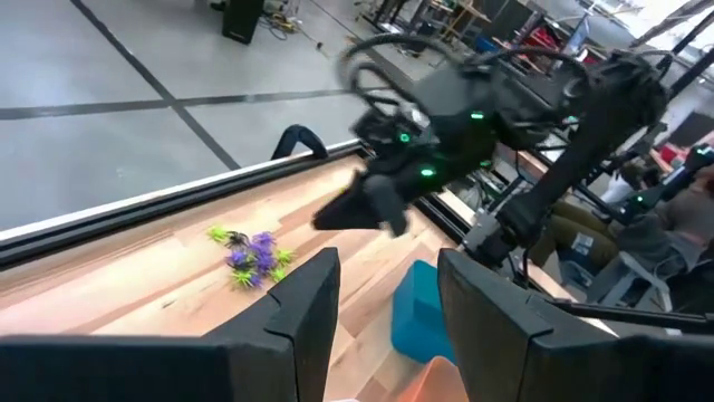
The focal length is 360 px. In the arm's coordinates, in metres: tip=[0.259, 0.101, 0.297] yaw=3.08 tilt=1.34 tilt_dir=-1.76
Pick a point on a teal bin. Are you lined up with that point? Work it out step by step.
Teal bin: at (420, 340)
Spot straight below the gripper: below the image
Error right in the image ≈ 0.218 m
Error up in the image ≈ 0.202 m
Image right, in the arm's axes = (cos(yaw), sin(yaw)) = (cos(3.08), sin(3.08)) = (-0.998, 0.062)
Image up, in the arm's axes = (-sin(yaw), cos(yaw)) = (-0.062, -0.998)
Move = error right · image right + error up · image up = 0.218 · (-0.998, 0.062) + 0.202 · (-0.062, -0.998) = (-0.230, -0.188) m
New position = tip + move = (0.259, 0.101) + (-0.230, -0.188) = (0.029, -0.087) m
Length of the move = √((-0.230)² + (-0.188)²) = 0.297 m
Lined up (within 0.02 m)? 0.297 ≥ 0.02, so no
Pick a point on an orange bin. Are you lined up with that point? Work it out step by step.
Orange bin: at (437, 385)
Spot straight below the gripper: below the image
Error right in the image ≈ 0.237 m
Error up in the image ≈ 0.148 m
Image right, in the arm's axes = (cos(yaw), sin(yaw)) = (cos(3.08), sin(3.08)) = (-0.998, 0.062)
Image up, in the arm's axes = (-sin(yaw), cos(yaw)) = (-0.062, -0.998)
Move = error right · image right + error up · image up = 0.237 · (-0.998, 0.062) + 0.148 · (-0.062, -0.998) = (-0.246, -0.133) m
New position = tip + move = (0.259, 0.101) + (-0.246, -0.133) = (0.013, -0.032) m
Length of the move = √((-0.246)² + (-0.133)²) = 0.280 m
Lined up (within 0.02 m)? 0.280 ≥ 0.02, so no
